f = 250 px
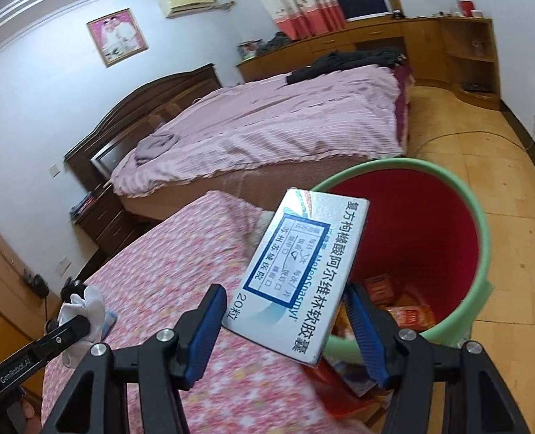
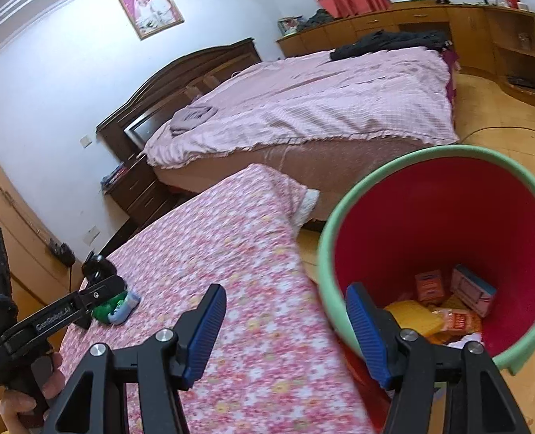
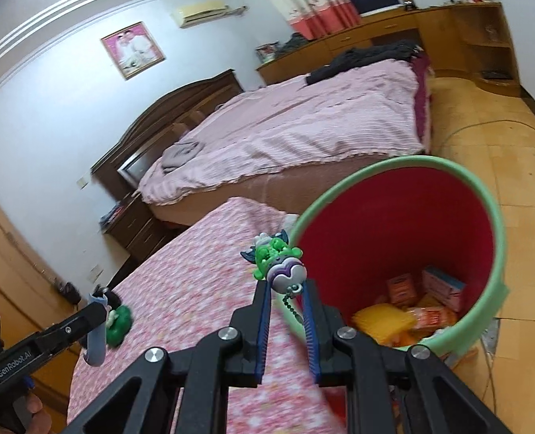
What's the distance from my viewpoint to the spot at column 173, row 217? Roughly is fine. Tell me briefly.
Roughly 1.7 m from the viewpoint.
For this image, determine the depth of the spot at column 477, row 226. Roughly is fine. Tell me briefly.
Around 0.2 m.
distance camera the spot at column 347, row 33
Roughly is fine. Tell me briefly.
It's 2.1 m away.
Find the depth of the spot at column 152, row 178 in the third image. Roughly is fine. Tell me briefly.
Looks like 1.8 m.
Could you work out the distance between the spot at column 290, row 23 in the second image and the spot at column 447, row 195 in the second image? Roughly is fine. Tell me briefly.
approx 3.7 m
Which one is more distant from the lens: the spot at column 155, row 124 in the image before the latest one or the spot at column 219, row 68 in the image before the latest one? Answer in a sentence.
The spot at column 219, row 68 in the image before the latest one is more distant.
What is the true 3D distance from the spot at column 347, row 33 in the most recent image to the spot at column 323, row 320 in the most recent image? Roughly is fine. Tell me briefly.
Looks like 3.1 m.
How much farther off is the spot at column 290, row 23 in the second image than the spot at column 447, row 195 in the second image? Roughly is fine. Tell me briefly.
Close to 2.4 m.
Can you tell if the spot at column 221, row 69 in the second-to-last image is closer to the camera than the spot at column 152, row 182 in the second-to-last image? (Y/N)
N
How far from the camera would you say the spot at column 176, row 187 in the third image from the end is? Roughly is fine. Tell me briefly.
About 1.1 m.
